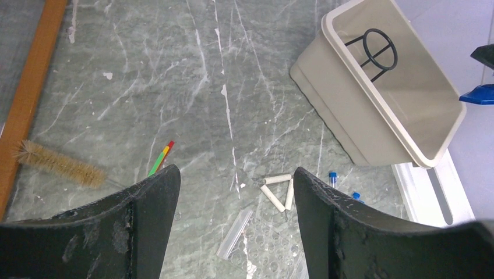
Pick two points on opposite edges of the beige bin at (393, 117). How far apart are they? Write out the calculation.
Actual size ≈ 28.5 cm
Opposite edges: (325, 16), (435, 165)
Size in pixels = √((435 − 325)² + (165 − 16)²) = 185 px
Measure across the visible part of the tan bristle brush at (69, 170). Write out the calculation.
Actual size ≈ 2.4 cm
Opposite edges: (67, 178), (74, 159)
Size in pixels = √((74 − 67)² + (178 − 159)²) = 20 px
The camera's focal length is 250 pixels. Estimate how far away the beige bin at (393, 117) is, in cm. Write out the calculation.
Depth = focal length × actual size ÷ size in pixels = 250 × 28.5 ÷ 185 = 38.5 cm
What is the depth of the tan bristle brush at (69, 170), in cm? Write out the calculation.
Depth = focal length × actual size ÷ size in pixels = 250 × 2.4 ÷ 20 = 30.0 cm
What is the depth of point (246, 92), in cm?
45.2
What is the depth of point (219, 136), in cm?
41.0
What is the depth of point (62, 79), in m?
0.337
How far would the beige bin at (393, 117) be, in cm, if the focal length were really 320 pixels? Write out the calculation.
Depth = focal length × actual size ÷ size in pixels = 320 × 28.5 ÷ 185 = 49.3 cm
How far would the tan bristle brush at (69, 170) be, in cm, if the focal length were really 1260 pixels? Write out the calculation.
Depth = focal length × actual size ÷ size in pixels = 1260 × 2.4 ÷ 20 = 151.2 cm
